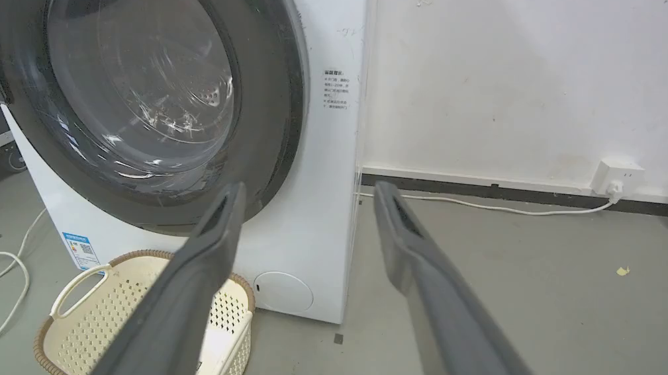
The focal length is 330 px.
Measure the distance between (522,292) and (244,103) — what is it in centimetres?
71.6

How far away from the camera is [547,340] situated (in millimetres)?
653

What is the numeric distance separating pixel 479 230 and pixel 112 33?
0.936 m

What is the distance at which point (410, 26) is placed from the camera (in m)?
0.811

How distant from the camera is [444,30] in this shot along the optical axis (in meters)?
0.806

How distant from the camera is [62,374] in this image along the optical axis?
39.2 centimetres

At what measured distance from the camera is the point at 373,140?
979 millimetres

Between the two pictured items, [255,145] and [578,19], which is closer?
[255,145]

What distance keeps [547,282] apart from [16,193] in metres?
1.611

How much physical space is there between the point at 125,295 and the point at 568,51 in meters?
1.122

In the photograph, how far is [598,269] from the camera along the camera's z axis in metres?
0.812

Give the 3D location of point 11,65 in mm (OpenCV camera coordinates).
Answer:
(-472, -179, 405)

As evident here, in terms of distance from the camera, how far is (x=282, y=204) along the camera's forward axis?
48.9 cm

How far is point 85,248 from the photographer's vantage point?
25.18 inches

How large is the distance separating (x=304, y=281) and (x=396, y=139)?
1.834 ft

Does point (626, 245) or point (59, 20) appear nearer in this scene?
point (59, 20)

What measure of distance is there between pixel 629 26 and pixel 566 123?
0.823 ft

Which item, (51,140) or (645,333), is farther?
(645,333)

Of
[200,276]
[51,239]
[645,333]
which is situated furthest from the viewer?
[51,239]

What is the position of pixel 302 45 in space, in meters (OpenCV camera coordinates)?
(-0.034, -0.156, 0.346)

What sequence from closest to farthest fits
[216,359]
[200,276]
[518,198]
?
[200,276], [216,359], [518,198]

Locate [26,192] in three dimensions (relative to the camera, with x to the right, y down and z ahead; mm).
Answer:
(-1072, 19, 1000)

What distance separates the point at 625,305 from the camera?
72.5 centimetres
